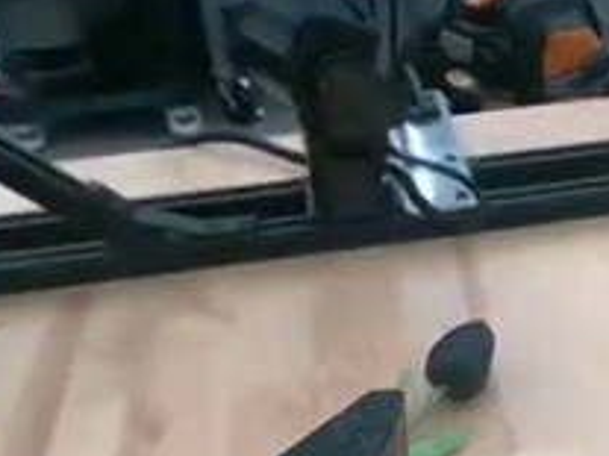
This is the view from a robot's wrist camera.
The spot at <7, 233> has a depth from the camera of 69.8 centimeters.
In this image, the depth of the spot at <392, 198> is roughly 64.9 centimeters.
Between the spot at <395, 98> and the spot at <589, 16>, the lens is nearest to the spot at <395, 98>.
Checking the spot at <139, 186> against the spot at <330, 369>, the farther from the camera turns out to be the spot at <139, 186>.
